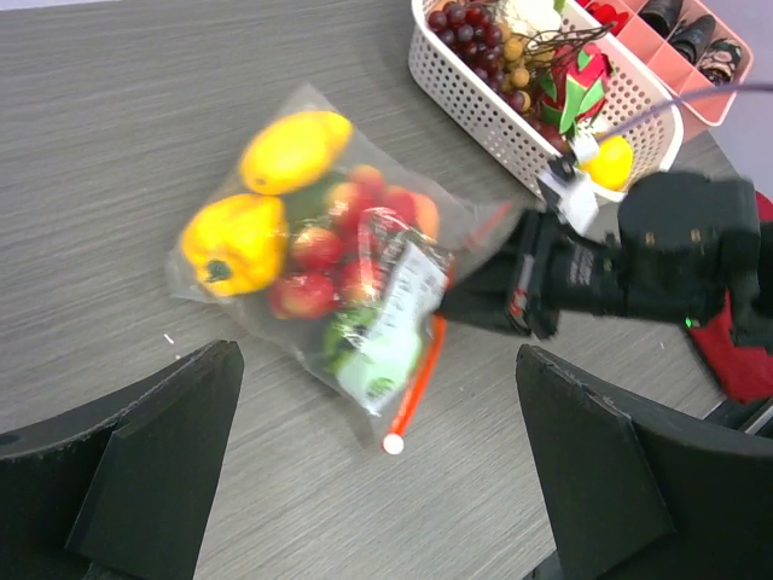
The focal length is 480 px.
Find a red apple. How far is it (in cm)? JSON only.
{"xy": [318, 248], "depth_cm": 37.7}
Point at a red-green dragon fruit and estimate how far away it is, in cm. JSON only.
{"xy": [575, 85], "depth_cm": 54.9}
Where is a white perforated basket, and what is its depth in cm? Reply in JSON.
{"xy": [463, 96], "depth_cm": 53.3}
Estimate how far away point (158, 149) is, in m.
0.456
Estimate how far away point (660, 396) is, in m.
0.550
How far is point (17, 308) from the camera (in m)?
0.373
